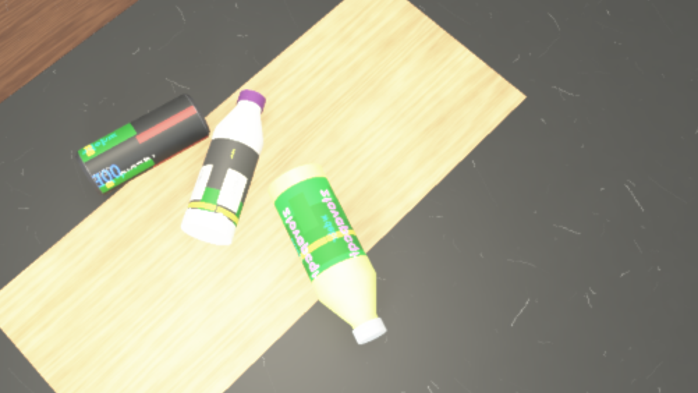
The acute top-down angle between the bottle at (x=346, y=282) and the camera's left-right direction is 64 deg.
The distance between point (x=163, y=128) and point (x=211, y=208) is 10 cm.
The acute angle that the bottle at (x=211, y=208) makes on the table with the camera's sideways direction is 76 deg.
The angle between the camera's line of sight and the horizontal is 68 deg.
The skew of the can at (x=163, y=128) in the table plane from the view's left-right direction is 34 deg.
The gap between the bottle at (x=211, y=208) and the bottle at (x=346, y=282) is 2 cm.
